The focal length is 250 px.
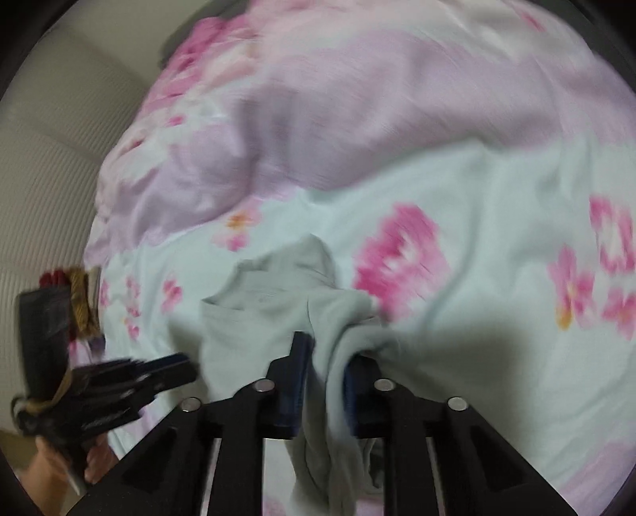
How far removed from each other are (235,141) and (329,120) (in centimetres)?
9.9

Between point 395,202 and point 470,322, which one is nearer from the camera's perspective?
point 470,322

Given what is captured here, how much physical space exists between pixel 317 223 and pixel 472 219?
0.407 feet

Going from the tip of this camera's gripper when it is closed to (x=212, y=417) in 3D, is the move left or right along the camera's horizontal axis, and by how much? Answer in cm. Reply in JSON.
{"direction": "left", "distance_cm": 3.7}

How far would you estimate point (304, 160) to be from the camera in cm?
19.1

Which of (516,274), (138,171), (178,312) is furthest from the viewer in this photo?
(138,171)

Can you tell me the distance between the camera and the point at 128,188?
11.38 inches

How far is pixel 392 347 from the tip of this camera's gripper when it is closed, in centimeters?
4.3

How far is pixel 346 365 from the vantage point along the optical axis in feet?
0.32

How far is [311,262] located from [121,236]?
1.259 feet

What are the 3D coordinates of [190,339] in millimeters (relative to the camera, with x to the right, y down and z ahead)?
(-137, 70, 224)

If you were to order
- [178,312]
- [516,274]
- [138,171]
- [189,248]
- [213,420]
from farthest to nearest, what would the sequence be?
[138,171] → [189,248] → [178,312] → [516,274] → [213,420]

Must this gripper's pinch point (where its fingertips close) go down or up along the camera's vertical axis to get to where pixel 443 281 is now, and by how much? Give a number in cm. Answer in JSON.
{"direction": "up", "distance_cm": 3.1}

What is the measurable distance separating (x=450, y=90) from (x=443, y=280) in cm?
13.0

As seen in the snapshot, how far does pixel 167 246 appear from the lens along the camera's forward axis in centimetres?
28.5

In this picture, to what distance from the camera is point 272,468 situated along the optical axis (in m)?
0.15

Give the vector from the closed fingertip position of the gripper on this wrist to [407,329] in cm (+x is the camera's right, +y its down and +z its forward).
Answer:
(5.3, -0.1, 1.4)

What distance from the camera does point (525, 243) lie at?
117 mm

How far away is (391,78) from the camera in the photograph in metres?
0.12

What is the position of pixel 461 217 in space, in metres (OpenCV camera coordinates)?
(0.091, -0.036, 0.138)

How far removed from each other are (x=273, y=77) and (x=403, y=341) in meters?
0.22

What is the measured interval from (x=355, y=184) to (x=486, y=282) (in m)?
0.12

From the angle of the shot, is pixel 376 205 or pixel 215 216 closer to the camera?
pixel 376 205

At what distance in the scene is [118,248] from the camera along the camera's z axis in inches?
13.69

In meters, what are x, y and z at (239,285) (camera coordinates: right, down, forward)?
(-0.074, 0.012, 0.213)

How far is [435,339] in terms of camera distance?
0.14 metres

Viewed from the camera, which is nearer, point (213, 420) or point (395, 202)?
point (213, 420)
